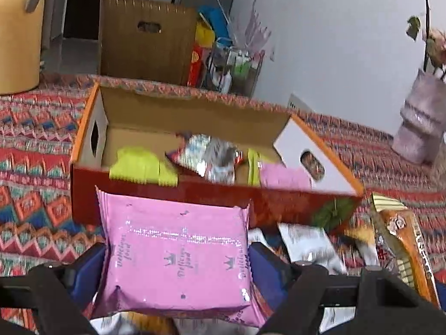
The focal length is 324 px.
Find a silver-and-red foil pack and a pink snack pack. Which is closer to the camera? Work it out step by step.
Silver-and-red foil pack: at (210, 157), depth ≈ 40.8 cm
Pink snack pack: at (177, 252), depth ≈ 13.8 cm
Compare the depths: 13.8 < 40.8
Closer: pink snack pack
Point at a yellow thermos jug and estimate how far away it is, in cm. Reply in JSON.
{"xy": [9, 19], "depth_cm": 46.3}
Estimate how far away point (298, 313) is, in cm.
7.2
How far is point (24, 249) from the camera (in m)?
0.263
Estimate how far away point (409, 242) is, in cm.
18.1
